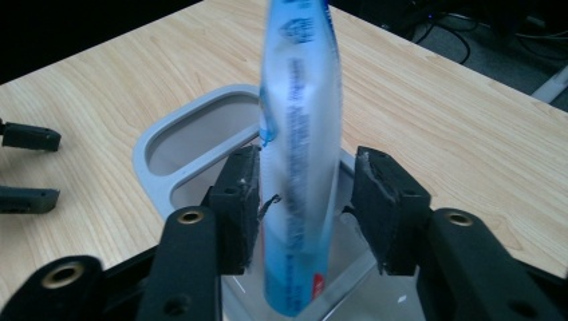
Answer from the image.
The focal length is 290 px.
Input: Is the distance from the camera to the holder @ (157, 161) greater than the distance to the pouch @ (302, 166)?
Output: Yes.
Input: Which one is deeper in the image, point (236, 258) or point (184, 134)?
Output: point (184, 134)
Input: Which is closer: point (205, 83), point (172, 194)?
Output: point (172, 194)
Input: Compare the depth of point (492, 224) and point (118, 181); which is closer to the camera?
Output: point (492, 224)
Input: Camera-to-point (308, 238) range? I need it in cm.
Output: 11.6
